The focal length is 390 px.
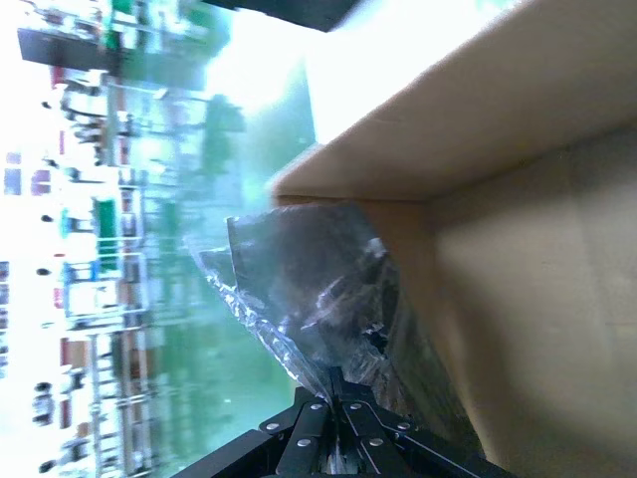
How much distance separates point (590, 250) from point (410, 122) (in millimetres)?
149

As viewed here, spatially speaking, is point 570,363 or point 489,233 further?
point 489,233

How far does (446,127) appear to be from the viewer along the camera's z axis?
0.202m

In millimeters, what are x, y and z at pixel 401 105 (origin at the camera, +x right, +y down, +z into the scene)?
(38, -59, 173)

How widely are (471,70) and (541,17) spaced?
29 mm

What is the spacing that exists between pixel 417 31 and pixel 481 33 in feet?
0.849

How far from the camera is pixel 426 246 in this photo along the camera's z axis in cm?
33.6

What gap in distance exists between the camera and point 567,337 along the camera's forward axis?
25.0cm

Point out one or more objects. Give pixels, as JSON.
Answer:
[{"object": "crinkled bag", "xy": [310, 300]}]

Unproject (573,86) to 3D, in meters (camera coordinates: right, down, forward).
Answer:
(0.117, -0.069, 0.176)

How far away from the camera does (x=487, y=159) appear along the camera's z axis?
0.857 ft

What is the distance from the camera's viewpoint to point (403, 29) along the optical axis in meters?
0.373

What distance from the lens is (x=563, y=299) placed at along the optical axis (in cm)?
25.3

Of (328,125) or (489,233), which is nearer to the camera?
(489,233)

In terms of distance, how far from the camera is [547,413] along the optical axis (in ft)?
0.854

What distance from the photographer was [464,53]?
0.464ft

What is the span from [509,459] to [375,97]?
34.3 centimetres

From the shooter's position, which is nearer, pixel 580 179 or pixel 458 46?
pixel 458 46
